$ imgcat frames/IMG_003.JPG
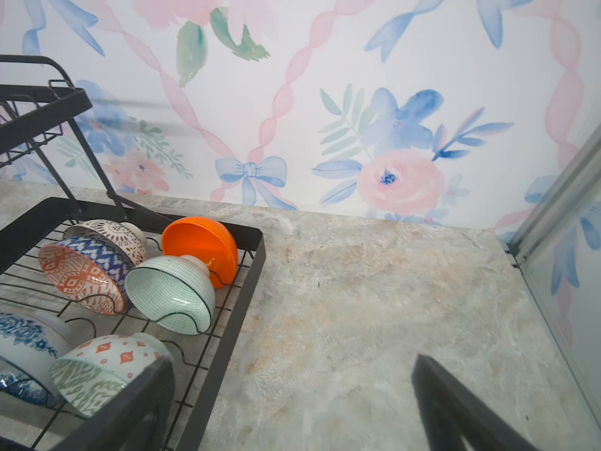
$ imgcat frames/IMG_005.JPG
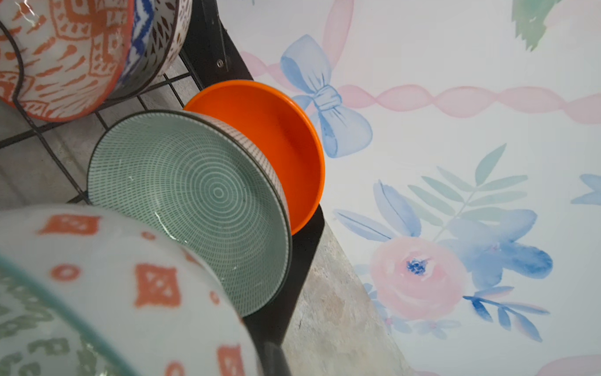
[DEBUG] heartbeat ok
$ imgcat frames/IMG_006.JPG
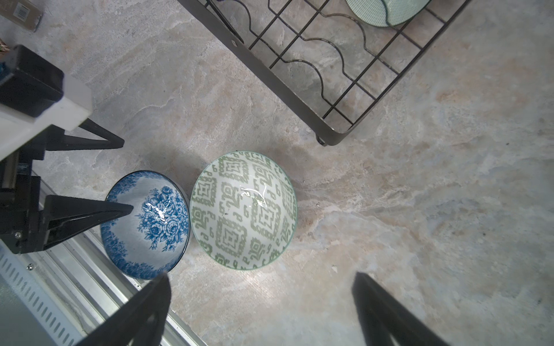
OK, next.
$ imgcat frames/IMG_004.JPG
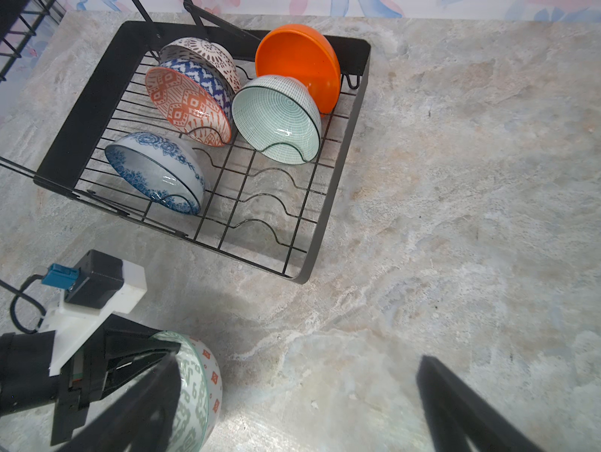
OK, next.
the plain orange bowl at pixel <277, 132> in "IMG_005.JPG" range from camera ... 20.0 centimeters.
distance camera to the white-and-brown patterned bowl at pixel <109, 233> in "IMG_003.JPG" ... 31.9 centimeters.
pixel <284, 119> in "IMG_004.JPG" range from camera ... 32.1 centimeters.
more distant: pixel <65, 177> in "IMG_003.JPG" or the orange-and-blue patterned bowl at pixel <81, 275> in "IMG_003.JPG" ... Pixel <65, 177> in "IMG_003.JPG".
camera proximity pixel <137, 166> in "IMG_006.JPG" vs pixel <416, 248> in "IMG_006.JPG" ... Pixel <416, 248> in "IMG_006.JPG".
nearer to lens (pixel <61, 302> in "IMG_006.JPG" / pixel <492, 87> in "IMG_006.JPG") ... Pixel <492, 87> in "IMG_006.JPG".
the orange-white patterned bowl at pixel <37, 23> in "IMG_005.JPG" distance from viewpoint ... 14.6 centimeters.
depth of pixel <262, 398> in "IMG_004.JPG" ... 28.7 centimeters.
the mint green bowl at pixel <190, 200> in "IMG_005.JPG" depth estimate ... 16.6 centimeters.
